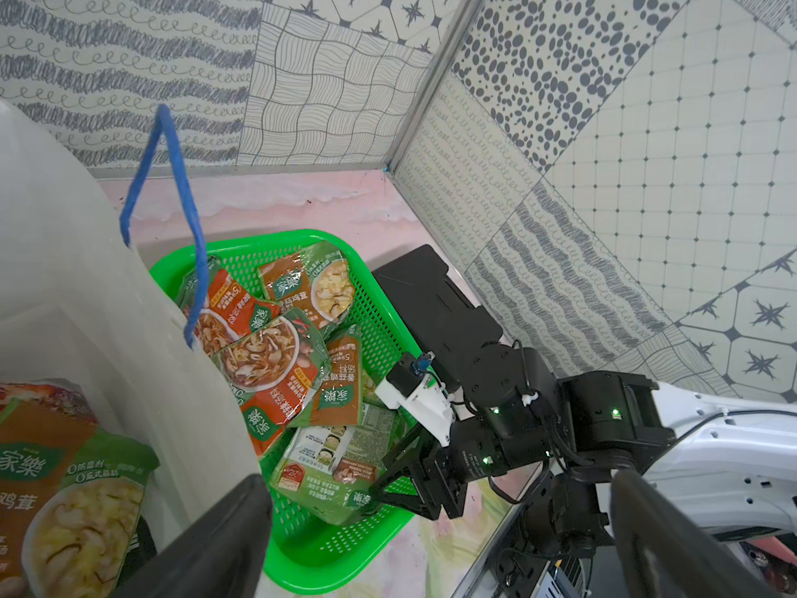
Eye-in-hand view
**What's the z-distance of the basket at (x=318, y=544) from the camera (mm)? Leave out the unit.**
378

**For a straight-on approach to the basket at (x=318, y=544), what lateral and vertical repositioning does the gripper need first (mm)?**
left by 130 / down by 308

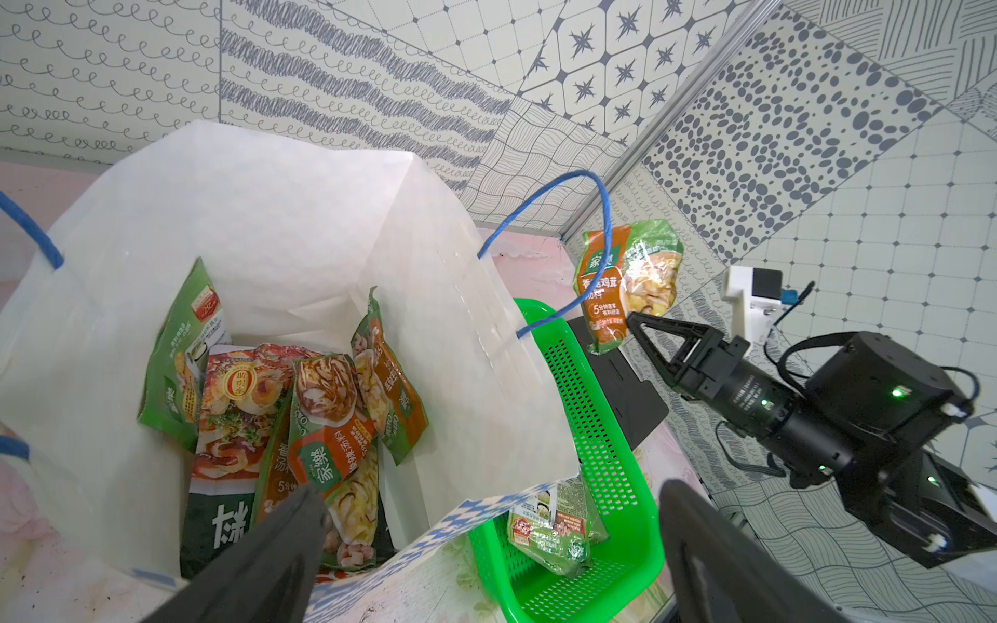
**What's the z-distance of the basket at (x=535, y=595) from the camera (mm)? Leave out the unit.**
399

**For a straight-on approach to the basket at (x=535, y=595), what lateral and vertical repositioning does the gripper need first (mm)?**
right by 49 / down by 372

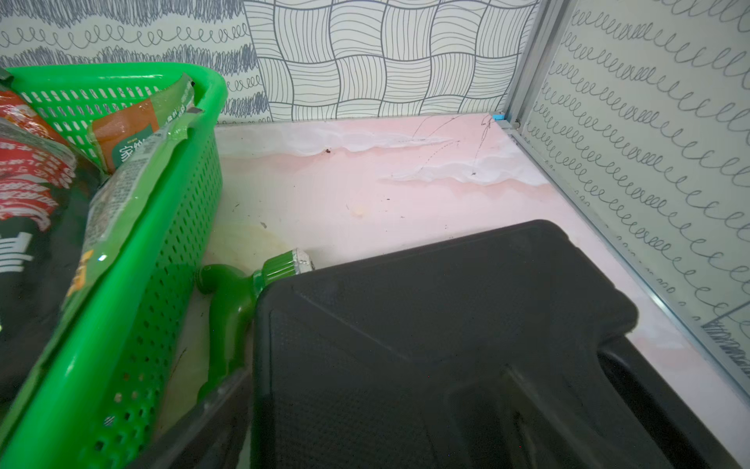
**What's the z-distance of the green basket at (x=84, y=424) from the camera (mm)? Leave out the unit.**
73

